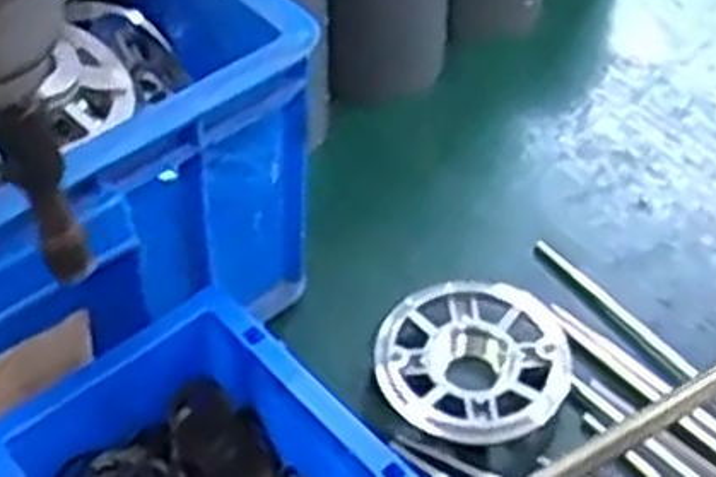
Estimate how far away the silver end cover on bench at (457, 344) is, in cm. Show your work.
Edge pixels: (373, 363), (572, 363)
Physical size: about 8.2 cm
Size in the image = 572 - 373 = 199 px
Focal length: about 1200 px
Distance = focal length * physical size / size in the image = 1200 * 8.2 / 199 = 49.4 cm
